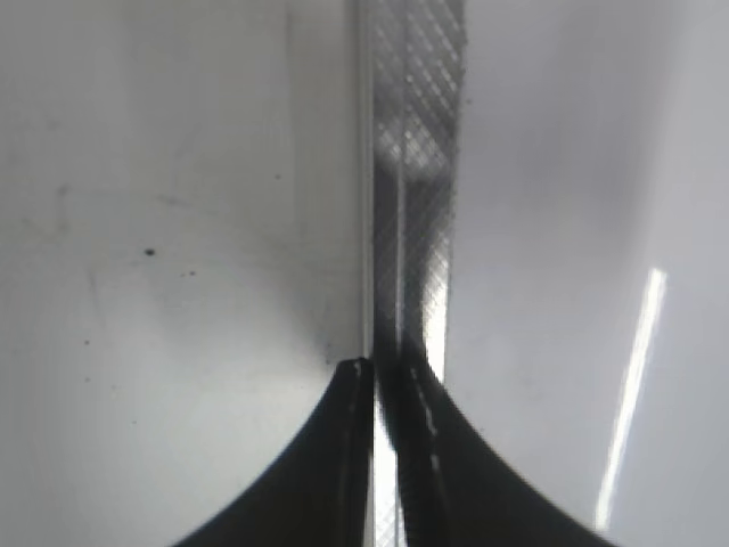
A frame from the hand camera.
How far is point (608, 410) from me, looking through this camera? Tell me briefly.
Answer: Maybe 138 millimeters.
Taking depth into account, what's the distance between point (608, 410) and point (240, 127)? Tell me briefly.
Answer: approx 109 millimeters
I need to know if point (240, 127) is closer than 80 millimeters to the camera.
Answer: no
How far does point (264, 270) lie from the point of view of this shot? Tell me briefly.
Answer: Maybe 114 millimeters.
Could you estimate how far point (105, 271) is from the camera? Tell me briefly.
Answer: Around 109 millimeters.
